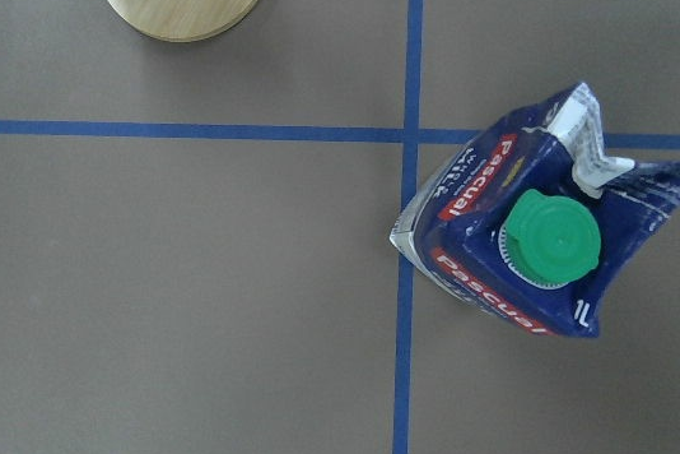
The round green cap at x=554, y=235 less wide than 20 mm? No
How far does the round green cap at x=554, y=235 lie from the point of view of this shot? 8.1 in
